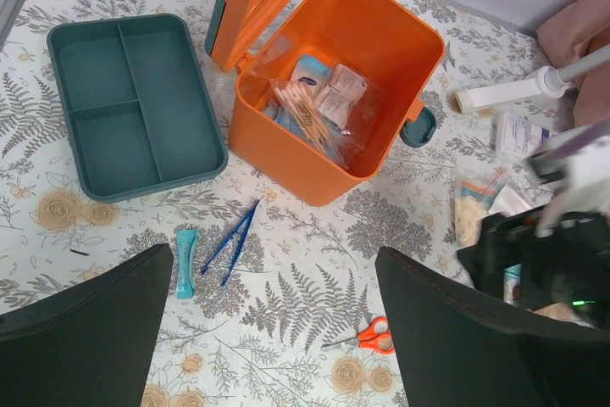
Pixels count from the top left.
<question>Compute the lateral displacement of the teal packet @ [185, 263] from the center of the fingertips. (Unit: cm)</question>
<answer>10.1 cm left, approximately.</answer>
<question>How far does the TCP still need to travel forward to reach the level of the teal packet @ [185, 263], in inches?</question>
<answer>About 5.0 in.</answer>
